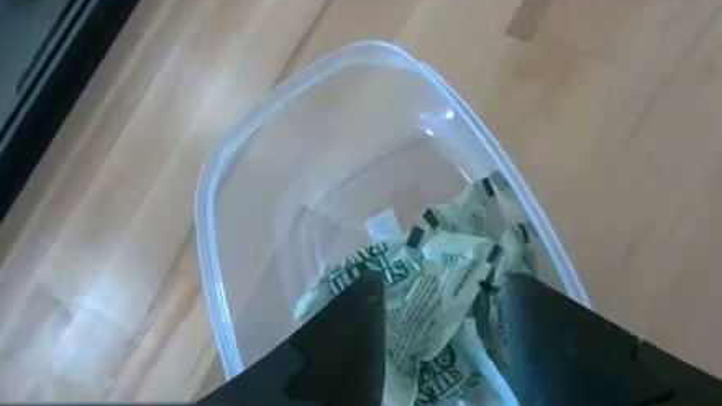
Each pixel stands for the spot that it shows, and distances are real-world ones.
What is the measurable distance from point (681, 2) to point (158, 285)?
0.767 ft

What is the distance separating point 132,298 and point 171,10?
0.157m

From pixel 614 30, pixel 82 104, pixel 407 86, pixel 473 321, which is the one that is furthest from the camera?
pixel 82 104

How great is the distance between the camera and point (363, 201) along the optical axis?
20.4 cm

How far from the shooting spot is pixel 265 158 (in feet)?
0.768

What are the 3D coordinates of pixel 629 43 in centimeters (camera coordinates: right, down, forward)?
(9.1, -5.4, 17.4)

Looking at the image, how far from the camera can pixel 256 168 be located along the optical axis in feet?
0.770

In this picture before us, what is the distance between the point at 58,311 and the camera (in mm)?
268

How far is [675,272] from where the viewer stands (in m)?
0.148

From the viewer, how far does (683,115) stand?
0.159 m

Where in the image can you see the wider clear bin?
(222, 198)

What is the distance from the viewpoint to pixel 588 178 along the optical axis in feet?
0.548

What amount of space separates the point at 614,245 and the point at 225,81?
0.190 m

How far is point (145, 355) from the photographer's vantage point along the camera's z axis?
9.18 inches

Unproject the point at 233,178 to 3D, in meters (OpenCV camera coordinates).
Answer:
(-0.056, -0.011, 0.239)

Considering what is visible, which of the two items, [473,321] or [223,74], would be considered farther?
[223,74]

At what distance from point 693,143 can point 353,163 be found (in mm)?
119

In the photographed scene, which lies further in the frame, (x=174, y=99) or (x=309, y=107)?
(x=174, y=99)
